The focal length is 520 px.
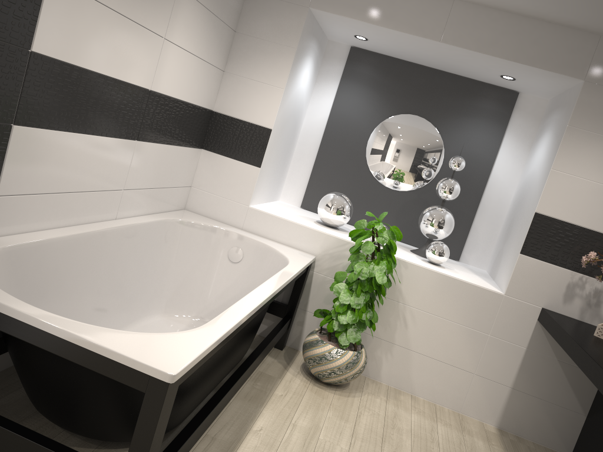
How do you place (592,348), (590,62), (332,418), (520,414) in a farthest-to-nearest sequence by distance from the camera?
(520,414) → (590,62) → (332,418) → (592,348)

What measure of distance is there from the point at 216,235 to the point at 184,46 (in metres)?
1.23

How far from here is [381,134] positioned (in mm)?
4209

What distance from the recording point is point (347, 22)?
3.54 m

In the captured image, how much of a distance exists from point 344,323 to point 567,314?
1.41m

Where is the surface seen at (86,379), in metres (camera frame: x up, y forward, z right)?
(-0.57, 1.73, -0.71)

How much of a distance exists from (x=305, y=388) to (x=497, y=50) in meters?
2.38

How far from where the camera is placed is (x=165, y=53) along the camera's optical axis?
9.21 feet

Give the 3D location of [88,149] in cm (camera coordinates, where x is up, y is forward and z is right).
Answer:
(28, 243, -99)

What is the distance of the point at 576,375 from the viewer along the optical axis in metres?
3.27

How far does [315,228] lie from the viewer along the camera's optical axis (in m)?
3.60

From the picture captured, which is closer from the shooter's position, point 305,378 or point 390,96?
point 305,378

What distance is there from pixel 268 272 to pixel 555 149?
197cm

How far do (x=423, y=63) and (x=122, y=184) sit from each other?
251 cm

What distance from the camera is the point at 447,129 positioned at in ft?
13.5

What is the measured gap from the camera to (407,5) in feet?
11.0

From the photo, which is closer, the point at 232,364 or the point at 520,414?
the point at 232,364

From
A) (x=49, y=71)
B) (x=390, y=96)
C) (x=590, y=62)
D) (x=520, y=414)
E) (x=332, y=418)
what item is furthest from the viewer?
(x=390, y=96)

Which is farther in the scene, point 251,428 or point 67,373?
point 251,428

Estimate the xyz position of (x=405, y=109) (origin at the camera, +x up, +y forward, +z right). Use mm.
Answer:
(799, 4184, 833)

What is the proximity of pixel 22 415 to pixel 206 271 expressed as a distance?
5.08 feet

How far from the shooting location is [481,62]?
3494 millimetres

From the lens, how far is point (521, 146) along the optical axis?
4047 mm
